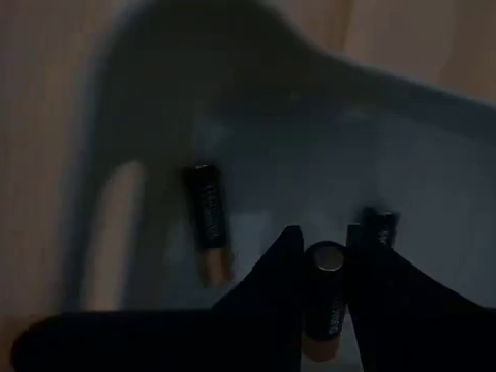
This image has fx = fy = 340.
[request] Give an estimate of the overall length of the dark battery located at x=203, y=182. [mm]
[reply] 55 mm, roughly.
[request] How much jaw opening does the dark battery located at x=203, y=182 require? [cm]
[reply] Just about 1.4 cm.
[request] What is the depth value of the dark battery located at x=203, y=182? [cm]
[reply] 13.9 cm from the camera.
